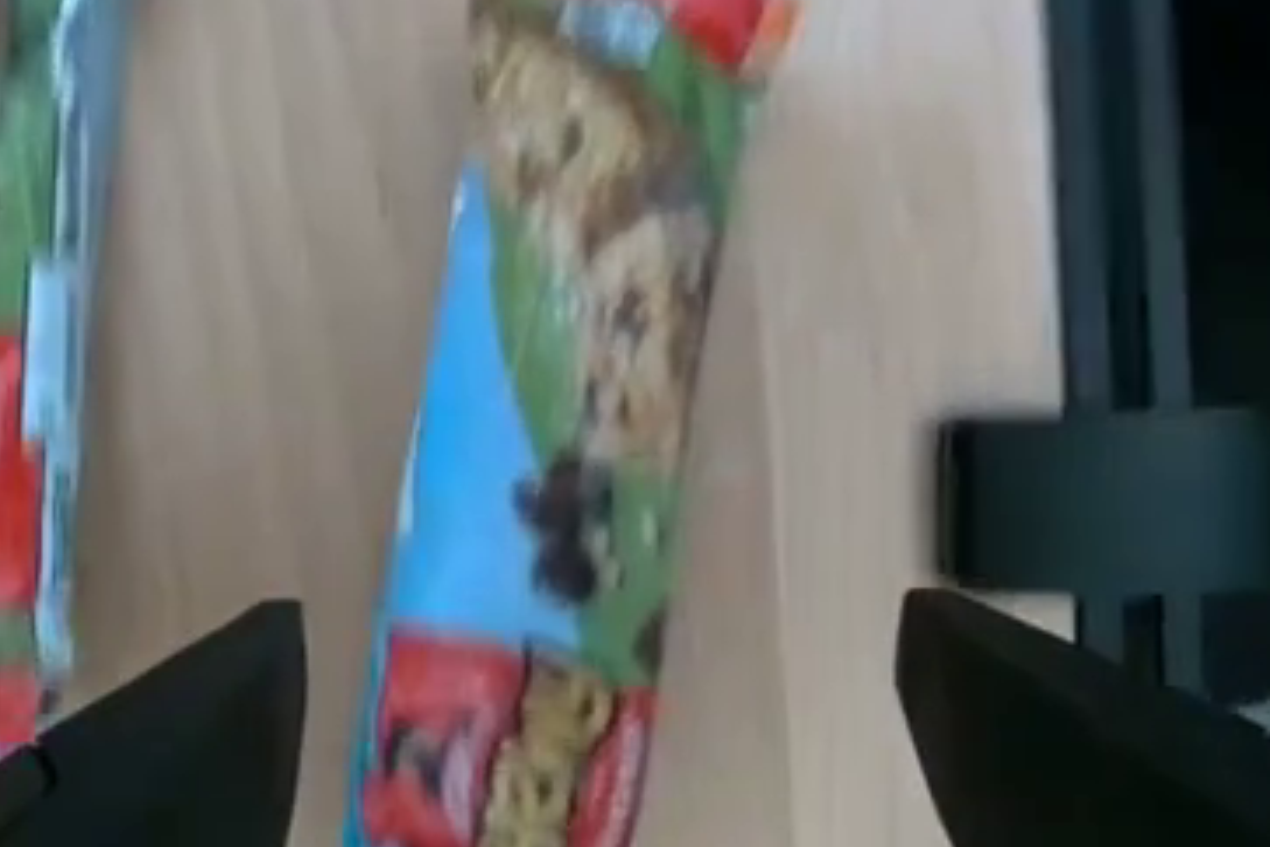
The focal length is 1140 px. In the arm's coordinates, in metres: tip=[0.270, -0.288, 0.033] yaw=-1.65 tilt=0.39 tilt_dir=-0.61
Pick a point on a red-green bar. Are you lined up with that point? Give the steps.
Red-green bar: at (554, 421)
Spot straight below the gripper: (562, 609)
Gap right in the picture ~ -0.002 m
Gap up in the picture ~ 0.020 m
Picture right, in the arm's axes = (cos(yaw), sin(yaw)) = (cos(-1.65), sin(-1.65)) = (-0.079, -0.997)
Picture up, in the arm's axes = (-sin(yaw), cos(yaw)) = (0.997, -0.079)
Move = gap right * picture right + gap up * picture up = -0.002 * (-0.079, -0.997) + 0.020 * (0.997, -0.079) = (0.020, 0.000) m
Target = tip + move = (0.270, -0.288) + (0.020, 0.000) = (0.290, -0.288) m
Distance to move = sqrt(0.020**2 + 0.000**2) = 0.02000 m
Lined up (within 0.02 m)? 0.02000 >= 0.02, so no
